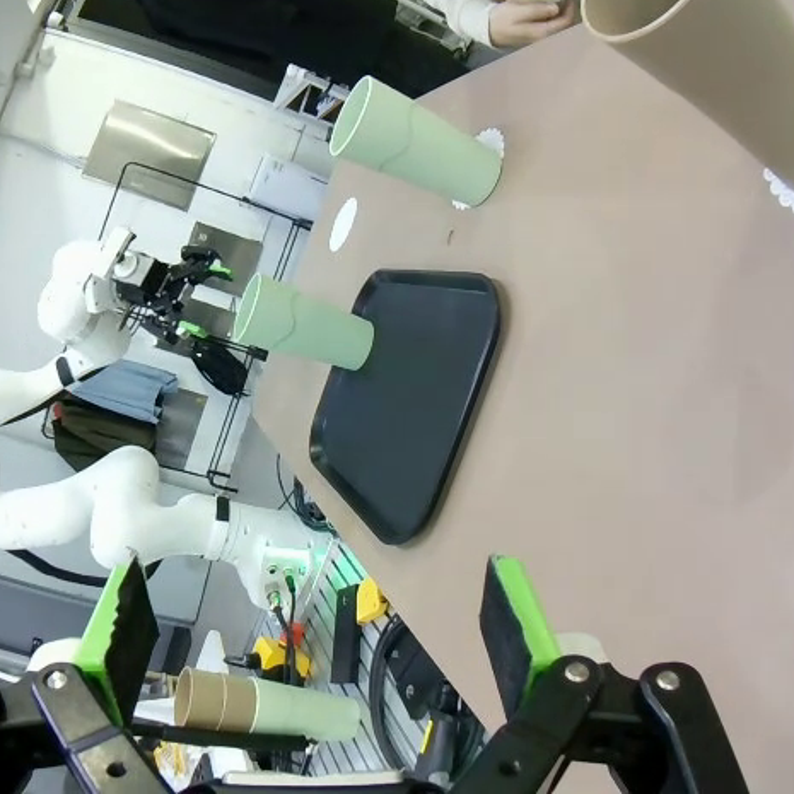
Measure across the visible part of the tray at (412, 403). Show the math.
Physical size ≈ 26.4 cm
Edges: (359, 516), (447, 272)
Size in pixels = √((447 - 359)² + (516 - 272)²) = 259 px
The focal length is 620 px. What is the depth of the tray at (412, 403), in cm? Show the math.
Depth = focal length · physical size / size in pixels = 620 · 26.4 / 259 = 63.2 cm
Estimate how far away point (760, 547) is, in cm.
24.0
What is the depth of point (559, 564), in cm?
37.1
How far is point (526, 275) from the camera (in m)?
0.49
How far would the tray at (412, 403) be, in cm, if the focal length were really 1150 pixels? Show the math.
Depth = focal length · physical size / size in pixels = 1150 · 26.4 / 259 = 117.2 cm
